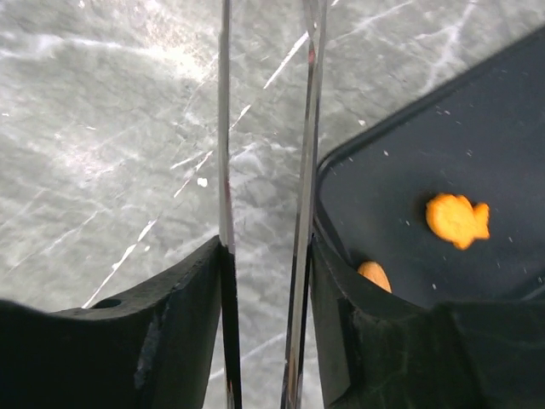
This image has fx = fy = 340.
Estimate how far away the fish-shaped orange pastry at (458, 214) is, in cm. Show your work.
Actual size ~ 4.3 cm
Endpoints: (458, 195), (458, 248)
Size in the image = 248 - 195 = 53 px
Distance from the camera = focal length * actual size / size in the image = 340 * 4.3 / 53 = 27.6 cm
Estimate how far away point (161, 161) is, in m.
0.223
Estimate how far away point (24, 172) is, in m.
0.209
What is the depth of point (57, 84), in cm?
20.1
